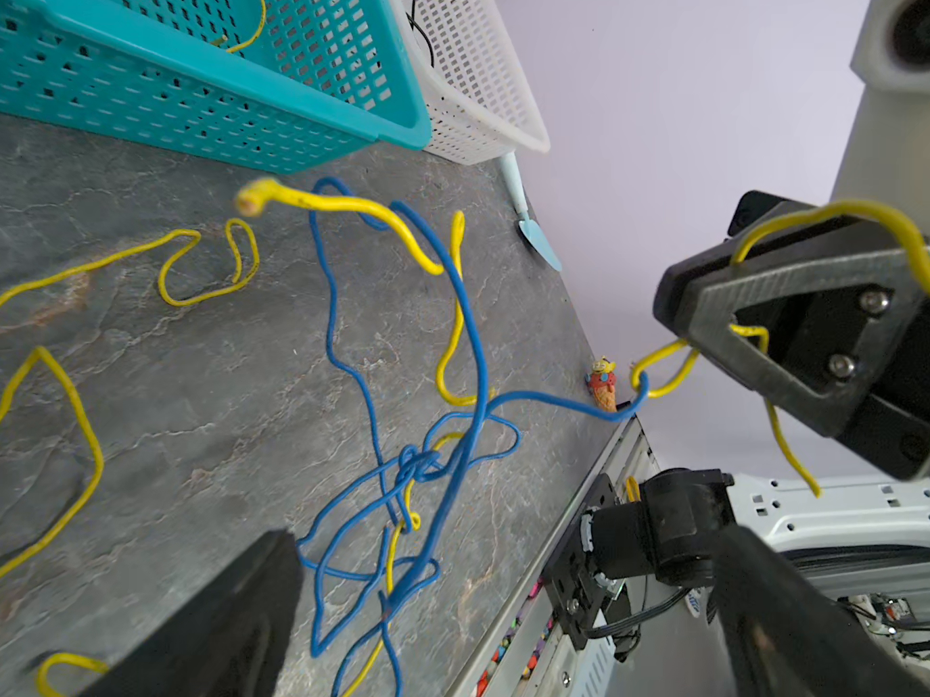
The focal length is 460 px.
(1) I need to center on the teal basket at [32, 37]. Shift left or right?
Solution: left
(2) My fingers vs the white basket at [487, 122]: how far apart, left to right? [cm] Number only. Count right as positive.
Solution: -0.4
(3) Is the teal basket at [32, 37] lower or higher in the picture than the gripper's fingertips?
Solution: higher
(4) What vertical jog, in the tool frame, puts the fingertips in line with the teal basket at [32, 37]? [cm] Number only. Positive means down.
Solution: -9.2
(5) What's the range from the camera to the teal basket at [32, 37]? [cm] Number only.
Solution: 16.2
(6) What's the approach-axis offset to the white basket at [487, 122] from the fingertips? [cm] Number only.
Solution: 37.1
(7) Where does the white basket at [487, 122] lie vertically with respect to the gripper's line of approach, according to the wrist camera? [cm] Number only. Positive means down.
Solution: -3.6
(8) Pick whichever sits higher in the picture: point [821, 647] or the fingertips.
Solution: the fingertips
